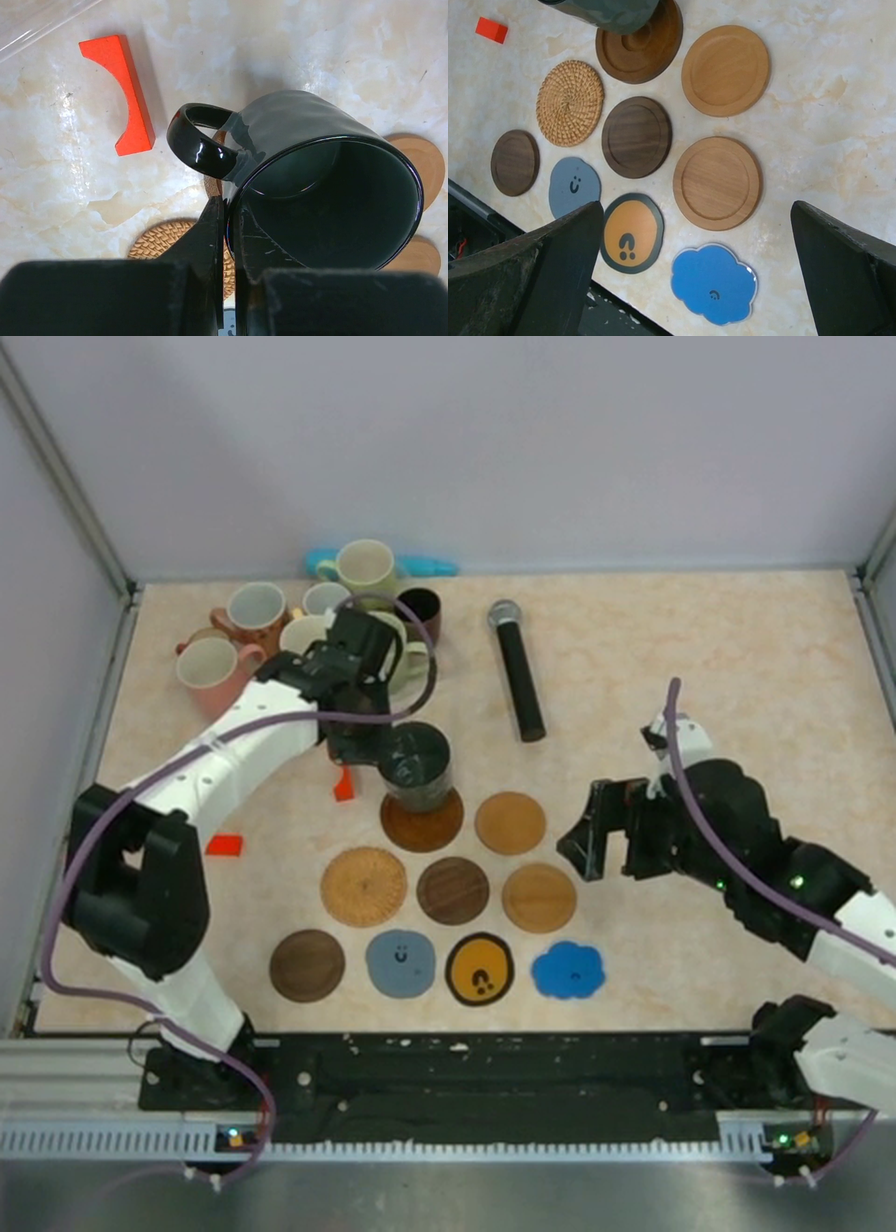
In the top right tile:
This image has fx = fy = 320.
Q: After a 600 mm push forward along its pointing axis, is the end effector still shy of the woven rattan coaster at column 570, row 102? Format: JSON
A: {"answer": false}
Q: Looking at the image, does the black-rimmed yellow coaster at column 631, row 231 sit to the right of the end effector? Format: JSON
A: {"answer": false}
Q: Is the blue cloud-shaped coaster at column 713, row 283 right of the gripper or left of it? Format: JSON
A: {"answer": "right"}
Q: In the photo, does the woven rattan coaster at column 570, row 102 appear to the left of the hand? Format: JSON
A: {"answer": true}
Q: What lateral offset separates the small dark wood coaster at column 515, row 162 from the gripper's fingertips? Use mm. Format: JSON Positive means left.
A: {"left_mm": 249}
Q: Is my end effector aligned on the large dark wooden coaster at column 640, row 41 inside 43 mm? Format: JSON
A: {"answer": false}
